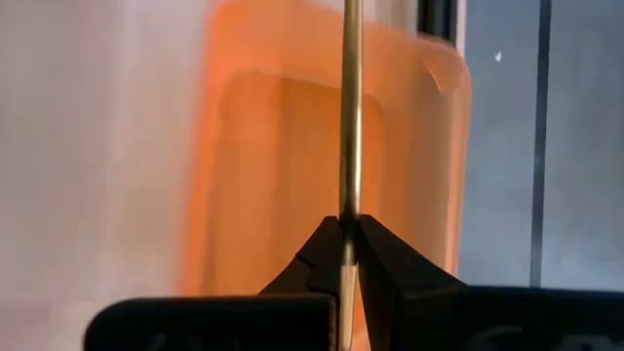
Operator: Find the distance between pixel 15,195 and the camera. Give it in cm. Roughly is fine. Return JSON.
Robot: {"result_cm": 15}
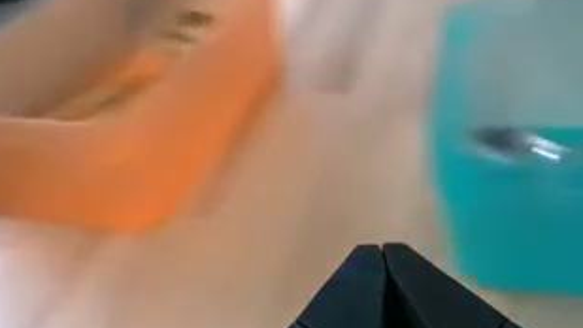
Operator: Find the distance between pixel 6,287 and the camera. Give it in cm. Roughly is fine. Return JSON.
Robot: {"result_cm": 27}
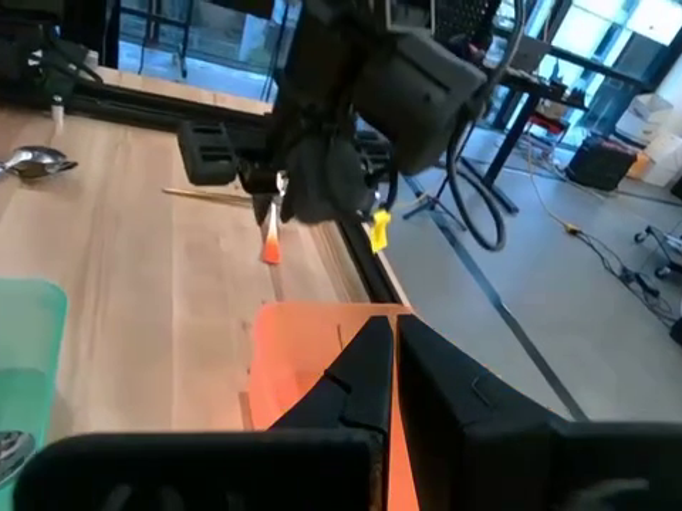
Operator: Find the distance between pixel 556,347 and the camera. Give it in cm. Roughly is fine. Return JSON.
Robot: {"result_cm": 202}
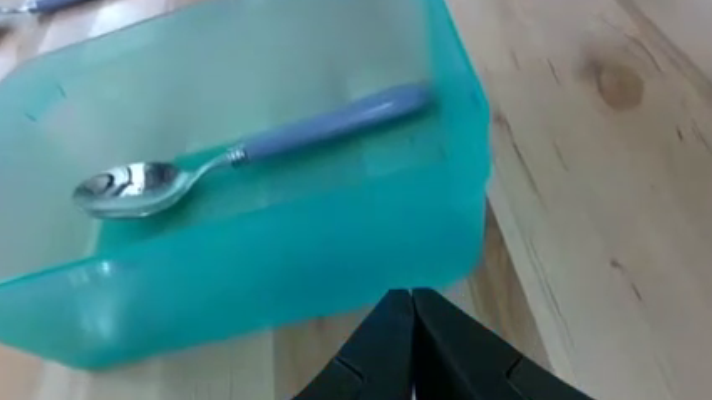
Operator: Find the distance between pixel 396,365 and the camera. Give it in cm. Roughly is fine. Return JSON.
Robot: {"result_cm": 7}
